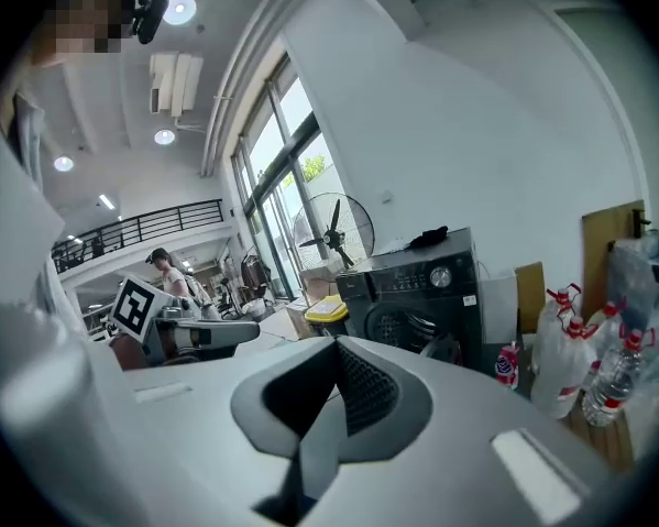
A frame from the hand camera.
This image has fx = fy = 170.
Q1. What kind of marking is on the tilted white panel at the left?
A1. A black-and-white square fiducial marker

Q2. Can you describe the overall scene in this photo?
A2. This is a bright, high-ceilinged indoor space with white walls, tall windows and a railed upper level, seen through a wide-angle lens. A dark washing machine, a large fan and several plastic bottles stand along the right side, while a person in a cap stands further back on the left. A gripper fills the lower part of the view.

Q3. From the camera, how far is the washing machine near (x=421, y=295)?
A3. 1.7 ft

Q4. What is the Euclidean distance between the spot at (x=475, y=326) and the washing machine near (x=421, y=295)?
A4. 0.7 ft

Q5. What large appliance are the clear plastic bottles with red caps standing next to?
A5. A dark front-loading washing machine

Q6. How far from the camera would you say the spot at (x=261, y=338) is?
A6. 7.8 ft

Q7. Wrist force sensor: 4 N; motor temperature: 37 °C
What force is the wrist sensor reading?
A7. The wrist force sensor is reading 4 N.

